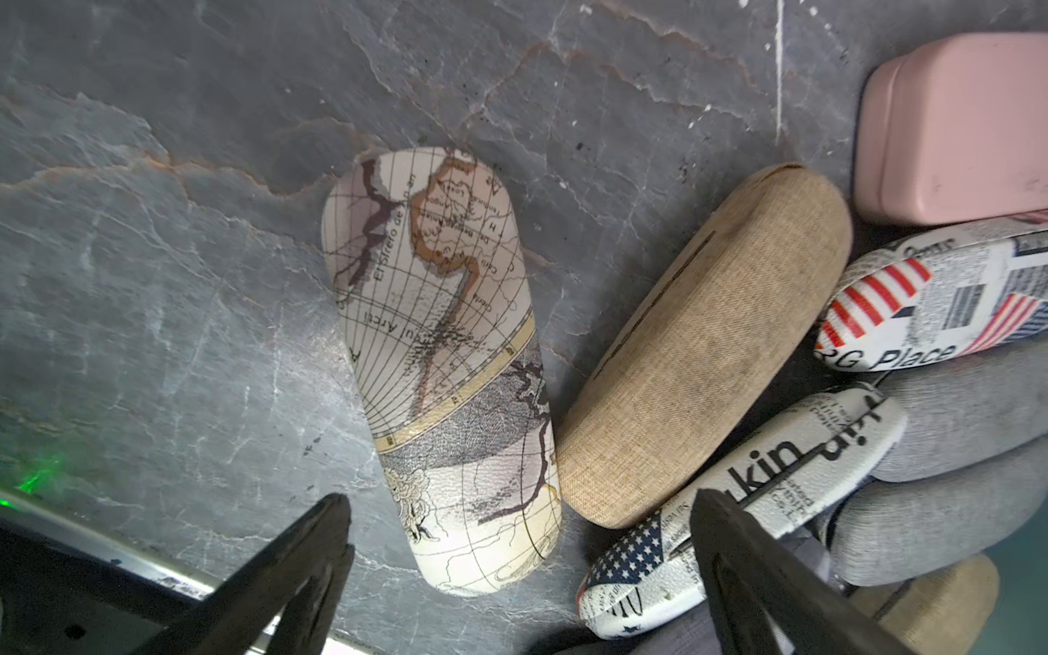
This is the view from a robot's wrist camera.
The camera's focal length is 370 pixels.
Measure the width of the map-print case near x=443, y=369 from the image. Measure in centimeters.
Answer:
~6.0 cm
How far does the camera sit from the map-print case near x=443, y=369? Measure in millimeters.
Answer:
~120 mm
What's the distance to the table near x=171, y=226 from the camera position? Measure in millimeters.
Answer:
~125 mm
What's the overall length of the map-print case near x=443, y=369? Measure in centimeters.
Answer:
~15.4 cm
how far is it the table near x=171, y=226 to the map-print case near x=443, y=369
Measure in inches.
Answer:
~4.1 in
